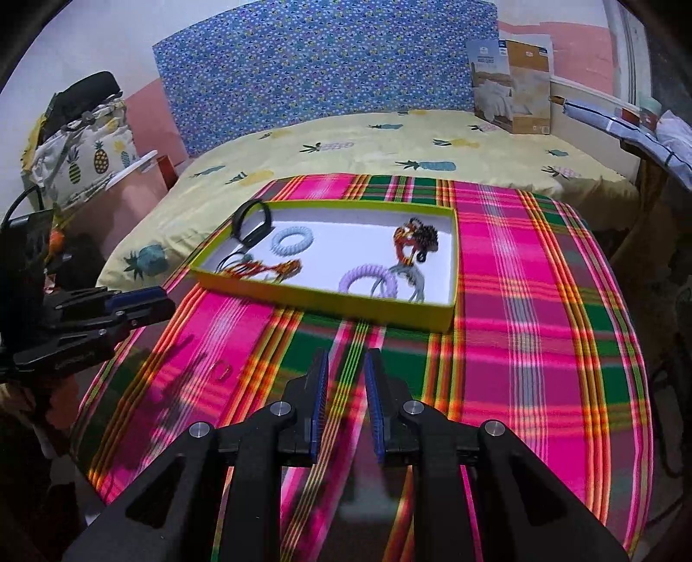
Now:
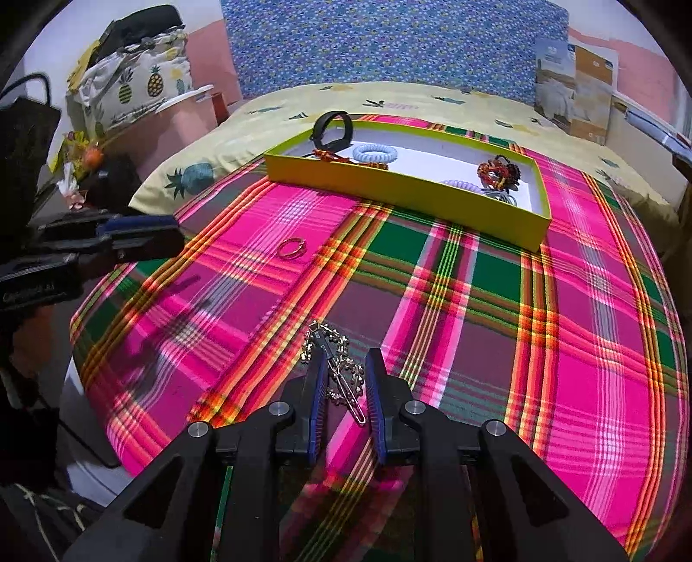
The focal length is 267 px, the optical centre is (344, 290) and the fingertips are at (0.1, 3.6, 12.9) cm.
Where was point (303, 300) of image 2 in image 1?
[234, 419]
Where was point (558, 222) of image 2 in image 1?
[482, 278]
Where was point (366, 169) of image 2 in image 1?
[271, 285]
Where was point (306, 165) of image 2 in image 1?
[222, 281]
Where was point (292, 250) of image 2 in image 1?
[221, 373]
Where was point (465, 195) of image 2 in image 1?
[363, 301]
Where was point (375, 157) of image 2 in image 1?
[290, 247]
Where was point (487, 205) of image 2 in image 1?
[386, 306]
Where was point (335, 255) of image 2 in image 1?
[254, 374]
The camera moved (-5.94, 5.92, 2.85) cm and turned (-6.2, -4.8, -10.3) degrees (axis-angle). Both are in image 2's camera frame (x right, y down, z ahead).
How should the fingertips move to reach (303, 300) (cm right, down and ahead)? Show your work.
In image 1: (234, 419)
Lens distortion: too large to triangulate
Estimated depth: about 16.2 cm
Right of the camera = (x - centre x) * depth / focal length = (303 - 344) * 16.2 / 267 = -2.5 cm
Down from the camera = (y - centre y) * depth / focal length = (300 - 290) * 16.2 / 267 = 0.6 cm
Offset = (right, down, depth) - fingertips = (-2.5, 0.6, 16.2) - (0.1, 3.6, 12.9) = (-2.6, -3.0, 3.3) cm
If I closed now, would that point be between the fingertips? no
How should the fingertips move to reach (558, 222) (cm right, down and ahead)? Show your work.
In image 1: (482, 278)
Lens distortion: too large to triangulate
Estimated depth: about 20.1 cm
Right of the camera: about 22.0 cm
Down from the camera: about -7.0 cm
Offset = (right, down, depth) - fingertips = (22.0, -7.0, 20.1) - (0.1, 3.6, 12.9) = (21.9, -10.6, 7.2) cm
If I closed now, would that point be between the fingertips? no
